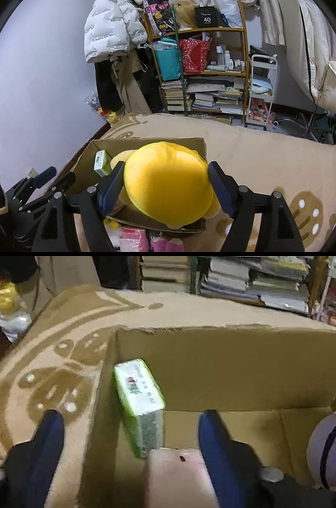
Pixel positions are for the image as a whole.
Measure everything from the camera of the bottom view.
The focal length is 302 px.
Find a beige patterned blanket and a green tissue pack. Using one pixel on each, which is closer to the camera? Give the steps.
Beige patterned blanket: at (44, 382), depth ≈ 36.4 cm
Green tissue pack: at (139, 399), depth ≈ 21.5 cm
Compare the depths: 21.5 < 36.4
Answer: green tissue pack
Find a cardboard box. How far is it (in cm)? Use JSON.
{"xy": [234, 357], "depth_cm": 24.0}
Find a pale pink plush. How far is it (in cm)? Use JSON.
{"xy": [175, 484], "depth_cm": 16.7}
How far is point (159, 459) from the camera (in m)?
0.184
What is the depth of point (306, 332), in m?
0.216
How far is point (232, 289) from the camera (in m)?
1.041
